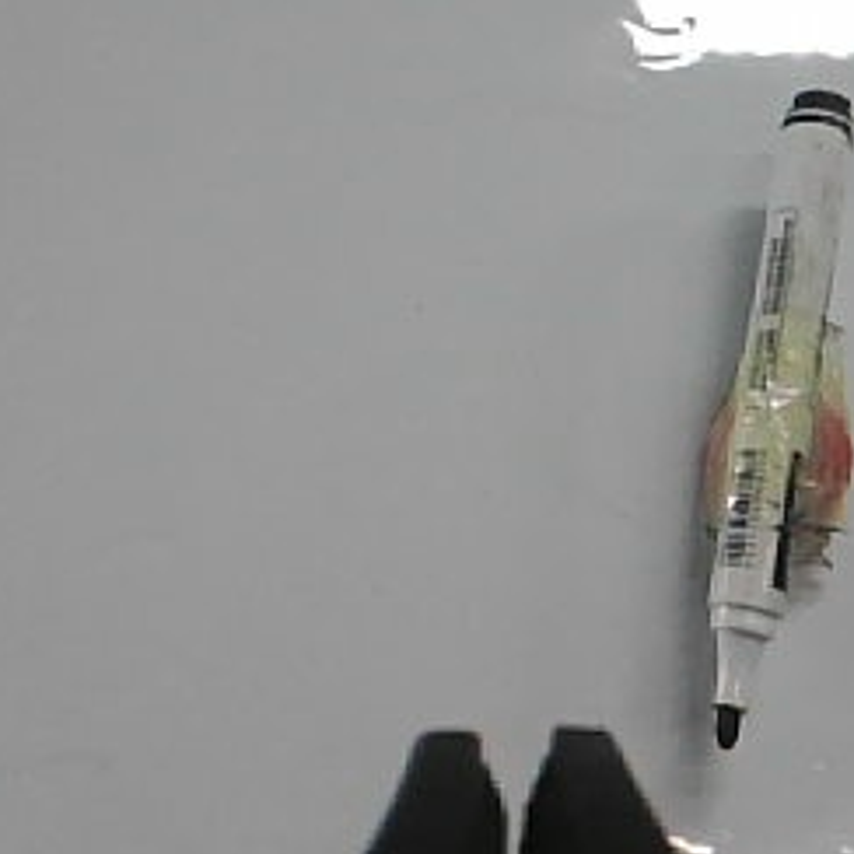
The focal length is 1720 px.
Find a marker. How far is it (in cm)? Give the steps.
Location: (778, 453)
Edges: (715, 420), (845, 420)
Apparent size = 845 - 715 = 130 px
Real size ≈ 2.7 cm
Distance = focal length × real size / apparent size = 1720 × 2.7 / 130 = 35.7 cm
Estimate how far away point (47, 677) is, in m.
0.342
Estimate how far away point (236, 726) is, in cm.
33.9
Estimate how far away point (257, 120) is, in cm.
38.7
